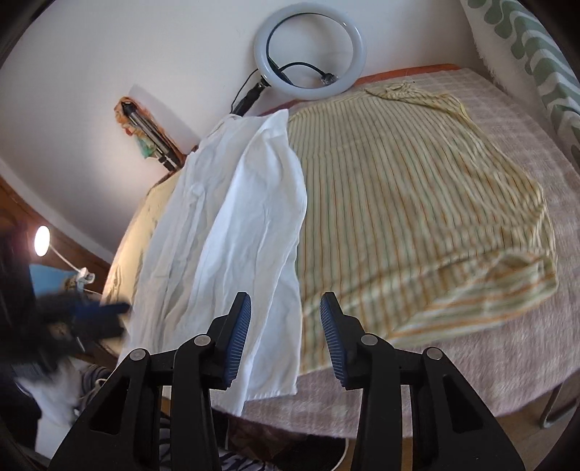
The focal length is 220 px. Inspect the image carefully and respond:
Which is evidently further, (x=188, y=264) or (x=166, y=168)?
(x=166, y=168)

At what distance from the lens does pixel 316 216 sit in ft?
0.848

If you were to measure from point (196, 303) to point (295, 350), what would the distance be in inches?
6.28

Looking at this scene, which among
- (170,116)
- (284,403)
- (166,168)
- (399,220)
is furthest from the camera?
(166,168)

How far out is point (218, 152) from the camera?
1.603 feet

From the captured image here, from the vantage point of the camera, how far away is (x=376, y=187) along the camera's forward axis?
235 mm

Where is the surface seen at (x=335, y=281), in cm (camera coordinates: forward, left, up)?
(20.5, -4.7, -4.0)

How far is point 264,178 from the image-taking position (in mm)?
330

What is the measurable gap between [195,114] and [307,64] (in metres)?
0.360

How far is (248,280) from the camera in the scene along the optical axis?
0.846 feet

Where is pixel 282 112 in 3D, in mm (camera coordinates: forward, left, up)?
(427, 7, 274)

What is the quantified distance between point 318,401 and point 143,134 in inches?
30.46

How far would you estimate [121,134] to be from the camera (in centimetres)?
58.9

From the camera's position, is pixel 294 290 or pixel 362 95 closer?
pixel 294 290

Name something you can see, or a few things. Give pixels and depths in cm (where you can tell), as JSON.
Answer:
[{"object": "lit lamp", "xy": [42, 241]}, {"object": "ring light", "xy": [310, 51]}, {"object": "yellow striped shirt", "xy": [406, 203], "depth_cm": 20.6}, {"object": "table", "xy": [471, 362]}]

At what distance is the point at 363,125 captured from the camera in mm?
301

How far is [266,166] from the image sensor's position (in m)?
0.338

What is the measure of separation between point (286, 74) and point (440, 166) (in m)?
0.422
